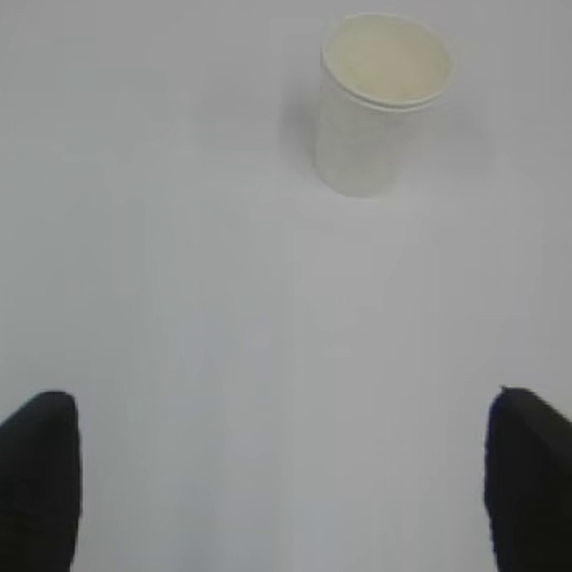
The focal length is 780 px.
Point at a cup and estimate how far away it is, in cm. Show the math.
Pixel: (384, 61)
Endpoints: (377, 192), (389, 14)
Apparent size = √((389 − 377)² + (192 − 14)²) = 178 px
Physical size ≈ 10.1 cm
Depth = focal length × physical size ÷ apparent size = 780 × 10.1 ÷ 178 = 44.3 cm
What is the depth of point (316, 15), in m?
0.571
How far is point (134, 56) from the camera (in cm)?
52.4
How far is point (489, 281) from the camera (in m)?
0.440
